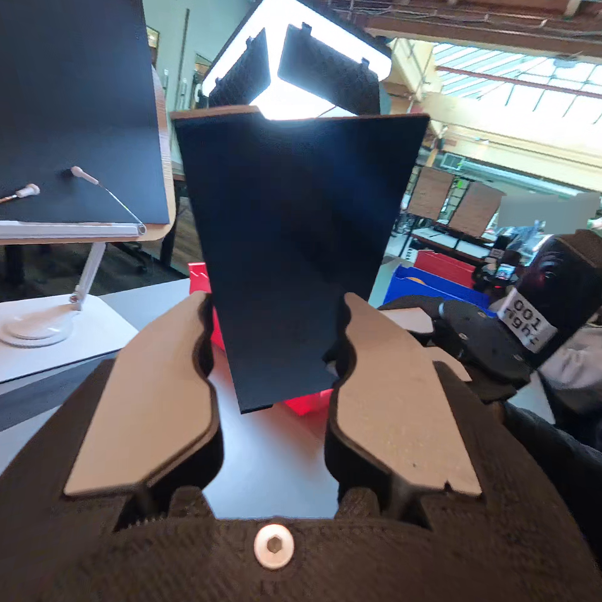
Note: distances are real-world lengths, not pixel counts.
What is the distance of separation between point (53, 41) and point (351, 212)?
0.424m

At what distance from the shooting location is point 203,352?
97 millimetres

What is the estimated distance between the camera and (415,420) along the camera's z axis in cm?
7.6

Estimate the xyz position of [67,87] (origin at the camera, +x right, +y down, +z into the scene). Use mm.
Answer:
(-253, -227, 353)

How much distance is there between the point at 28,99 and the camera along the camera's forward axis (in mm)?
322

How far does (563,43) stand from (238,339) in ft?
18.399

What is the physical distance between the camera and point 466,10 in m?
4.372

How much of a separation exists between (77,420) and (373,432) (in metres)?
0.065

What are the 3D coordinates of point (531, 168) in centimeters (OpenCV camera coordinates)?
(339.3, -194.1, 539.6)

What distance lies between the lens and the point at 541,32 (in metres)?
4.103

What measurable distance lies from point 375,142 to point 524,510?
0.097 metres

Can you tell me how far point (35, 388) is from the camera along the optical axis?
33.6cm

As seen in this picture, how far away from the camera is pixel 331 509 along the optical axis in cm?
32.7

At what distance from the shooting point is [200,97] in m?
4.820

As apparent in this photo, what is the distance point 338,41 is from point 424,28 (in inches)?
212.02

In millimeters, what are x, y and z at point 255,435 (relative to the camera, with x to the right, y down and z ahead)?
(-56, 161, 381)

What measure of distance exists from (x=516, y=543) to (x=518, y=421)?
0.339 metres

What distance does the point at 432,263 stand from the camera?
1.505 metres
